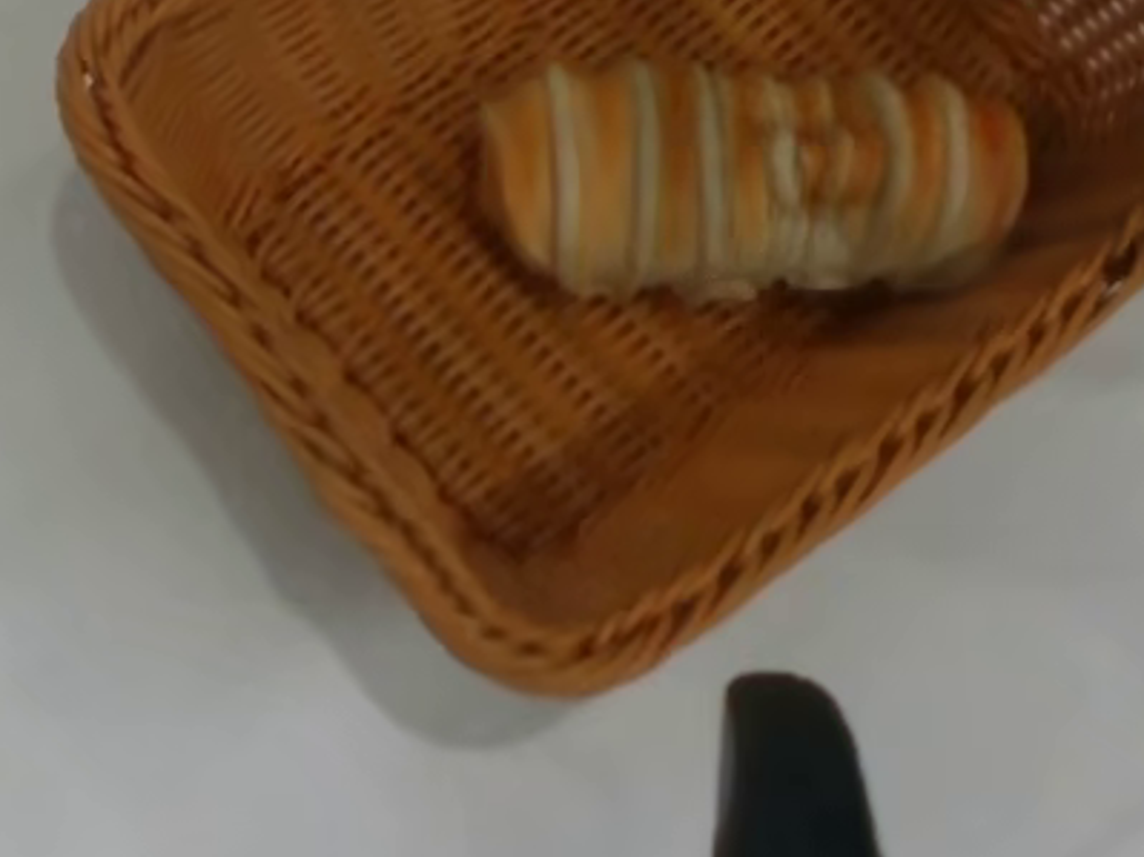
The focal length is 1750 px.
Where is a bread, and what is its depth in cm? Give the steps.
Pixel: (632, 179)
Edges: (484, 174), (1026, 187)
Apparent span = sqrt((1026 - 484)^2 + (187 - 174)^2) = 542 px
Real span: about 14.5 cm
Depth = focal length * real span / apparent span = 1750 * 14.5 / 542 = 46.8 cm
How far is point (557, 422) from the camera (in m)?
0.470
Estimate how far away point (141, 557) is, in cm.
45.8
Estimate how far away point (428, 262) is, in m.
0.478
